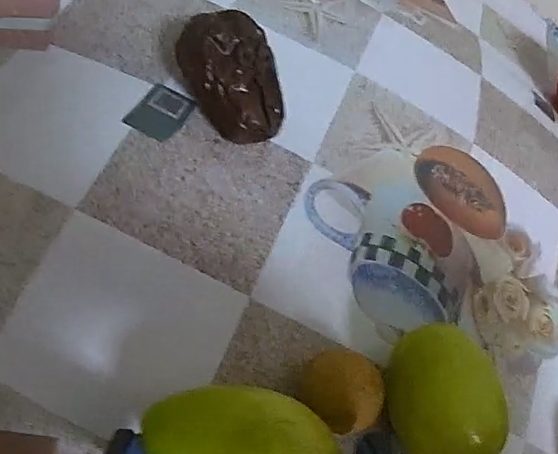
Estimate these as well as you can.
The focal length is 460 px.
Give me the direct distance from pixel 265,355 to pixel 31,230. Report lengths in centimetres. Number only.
9
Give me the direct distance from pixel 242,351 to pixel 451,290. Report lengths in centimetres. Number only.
9
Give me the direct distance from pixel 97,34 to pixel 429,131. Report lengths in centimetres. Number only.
16
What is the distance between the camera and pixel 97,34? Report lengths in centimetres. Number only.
18
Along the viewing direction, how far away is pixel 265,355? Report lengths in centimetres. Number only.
15
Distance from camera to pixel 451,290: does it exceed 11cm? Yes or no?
yes
